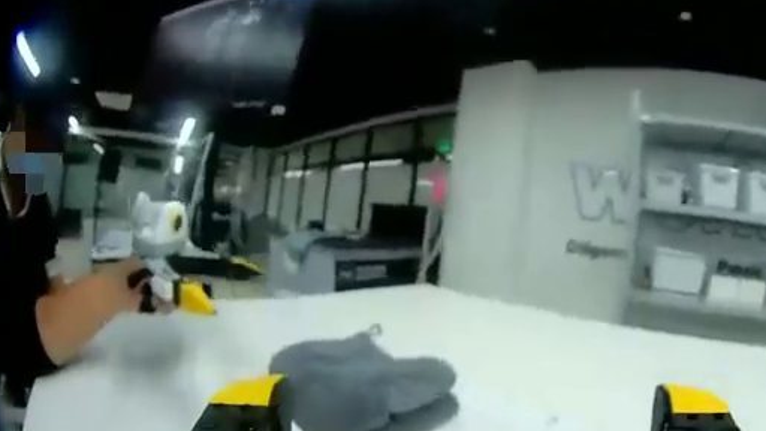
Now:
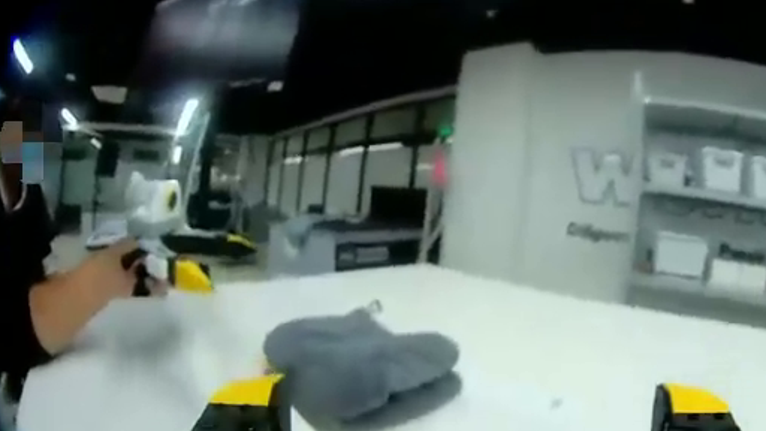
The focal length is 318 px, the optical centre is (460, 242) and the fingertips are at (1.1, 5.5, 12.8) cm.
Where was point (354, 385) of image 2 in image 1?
[355, 404]
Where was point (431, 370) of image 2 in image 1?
[430, 392]
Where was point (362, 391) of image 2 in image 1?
[363, 410]
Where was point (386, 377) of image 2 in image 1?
[387, 399]
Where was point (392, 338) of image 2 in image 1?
[392, 362]
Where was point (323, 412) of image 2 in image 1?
[325, 430]
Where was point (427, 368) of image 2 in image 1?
[426, 391]
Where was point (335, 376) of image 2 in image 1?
[337, 395]
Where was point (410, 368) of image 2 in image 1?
[410, 391]
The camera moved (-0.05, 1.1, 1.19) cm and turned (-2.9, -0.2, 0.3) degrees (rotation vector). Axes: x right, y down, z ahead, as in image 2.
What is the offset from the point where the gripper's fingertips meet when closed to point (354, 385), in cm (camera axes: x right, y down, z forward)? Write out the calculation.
Match in image 1: (355, 404)
Lens distortion: too large to triangulate
Estimated depth ≈ 24.3 cm
Right of the camera ≈ -9.1 cm
Down from the camera ≈ 12.3 cm
Offset = (right, down, depth) − fingertips = (-9.1, 12.3, 24.3) − (1.1, 5.5, 12.8) = (-10.2, 6.8, 11.5) cm
Between the fingers? no
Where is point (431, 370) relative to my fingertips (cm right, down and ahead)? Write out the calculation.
Match in image 1: (430, 392)
Lens distortion: small
Without the rotation = (430, 392) rotated by (2.9, 0.2, -0.3) degrees = (432, 373)
Shift in y = 373 − 370 = 3 px, too small to triangulate
Estimated depth ≈ 30.0 cm
Right of the camera ≈ -2.9 cm
Down from the camera ≈ 12.9 cm
Offset = (right, down, depth) − fingertips = (-2.9, 12.9, 30.0) − (1.1, 5.5, 12.8) = (-4.0, 7.4, 17.2) cm
Between the fingers? no
